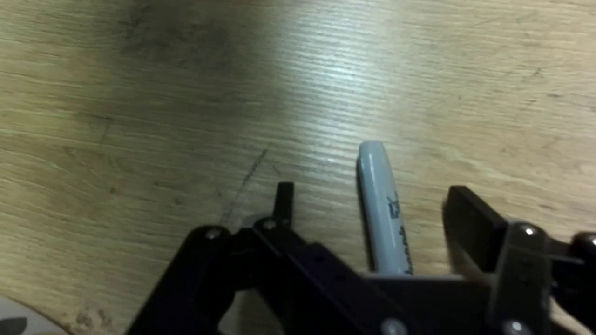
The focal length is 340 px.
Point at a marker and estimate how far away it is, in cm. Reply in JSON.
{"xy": [392, 259], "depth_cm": 14.2}
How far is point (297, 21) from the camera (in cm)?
20.0
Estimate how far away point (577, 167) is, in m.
0.168
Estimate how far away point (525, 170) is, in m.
0.169
